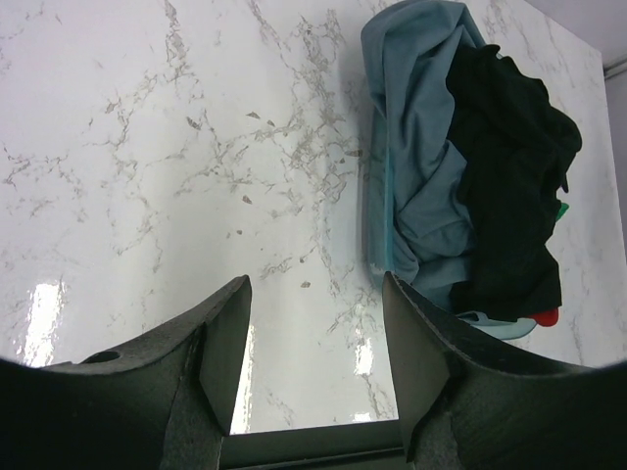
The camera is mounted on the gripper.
1. The blue cloth @ (409, 41): nearer than 6 in to the end effector's fingertips?
no
2. Left or right of the gripper: the black cloth @ (519, 144)?
Right.
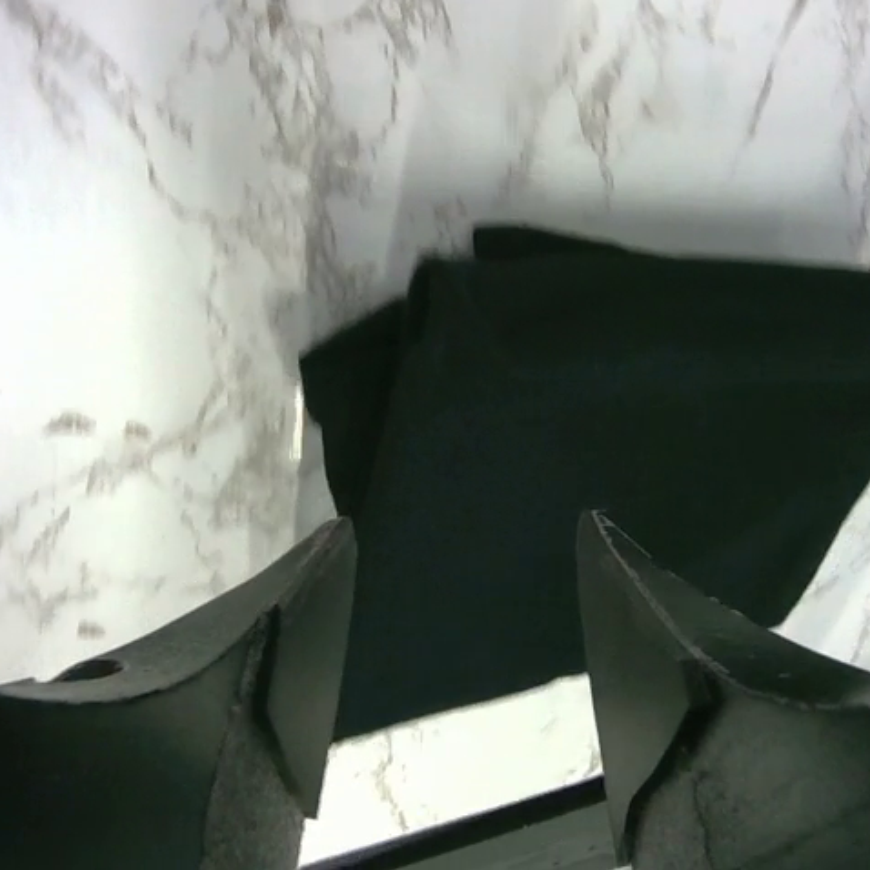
3. The black cloth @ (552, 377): nearer than 2 in to the end effector's fingertips?
no
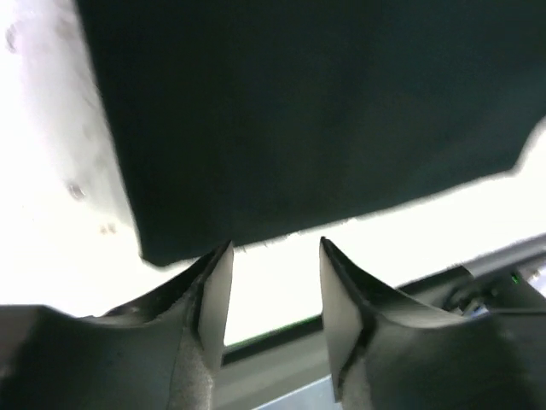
4. The black cloth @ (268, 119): nearer than 0.94 in to the end effector's fingertips?
no
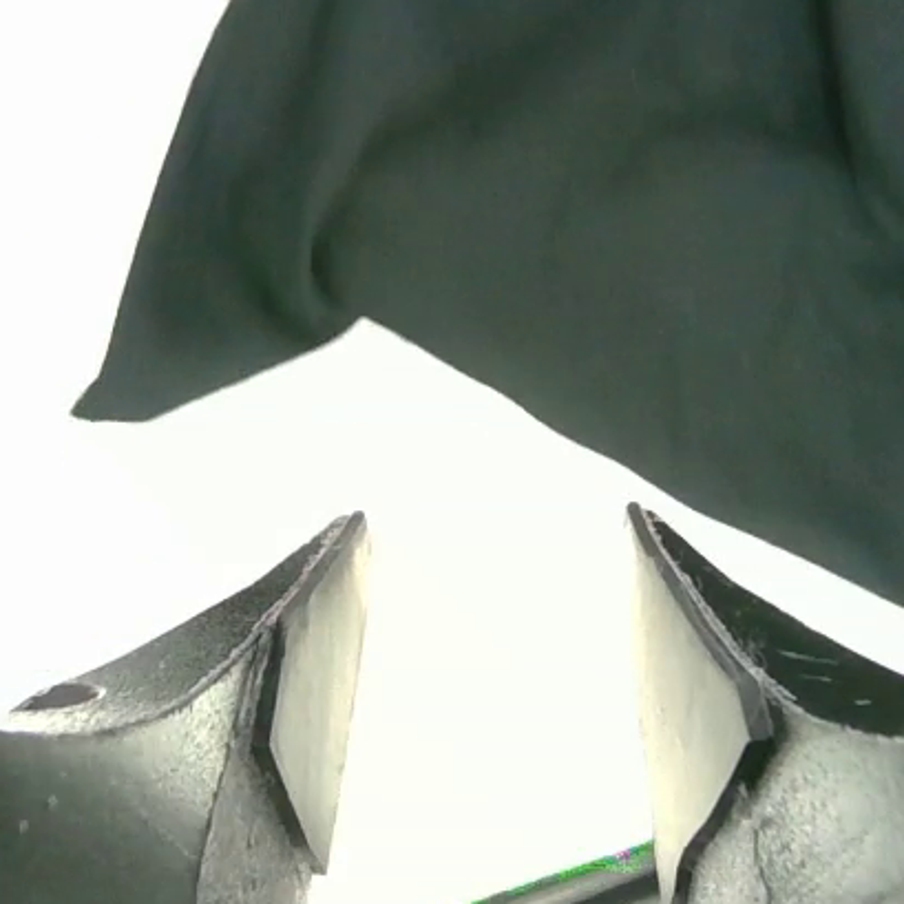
5. The black cloth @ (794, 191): nearer than 10 in to the end effector's fingertips?
yes
